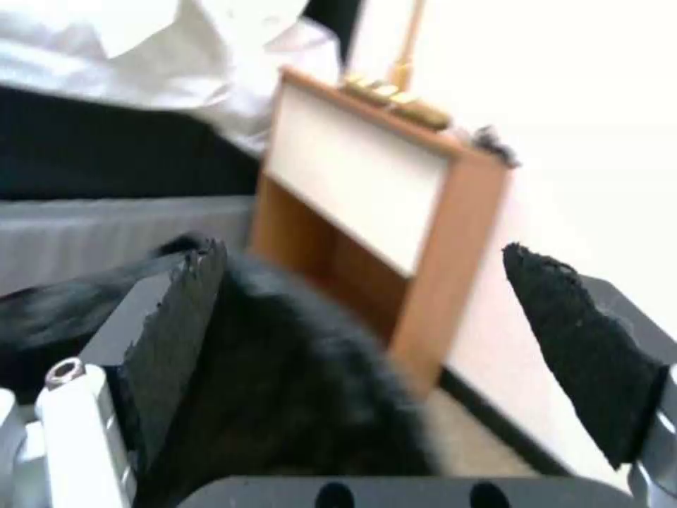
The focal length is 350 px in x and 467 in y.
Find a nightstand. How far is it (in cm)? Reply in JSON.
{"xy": [377, 207], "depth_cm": 55.6}
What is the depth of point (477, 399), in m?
0.80
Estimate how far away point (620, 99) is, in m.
0.62
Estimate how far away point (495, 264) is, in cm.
76.9
